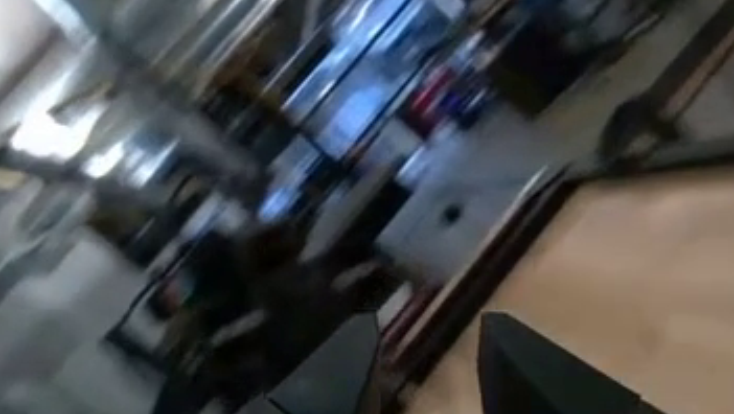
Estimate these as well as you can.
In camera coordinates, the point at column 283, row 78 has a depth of 5.03 meters.
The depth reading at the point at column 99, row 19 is 3.79 meters.
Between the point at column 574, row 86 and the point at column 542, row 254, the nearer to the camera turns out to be the point at column 542, row 254.
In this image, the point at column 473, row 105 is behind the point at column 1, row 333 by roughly 0.68 meters.
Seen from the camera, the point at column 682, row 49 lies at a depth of 3.55 meters.
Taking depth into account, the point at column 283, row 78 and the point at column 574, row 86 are 2.06 meters apart.
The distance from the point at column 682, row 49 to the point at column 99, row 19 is 3.13 meters.
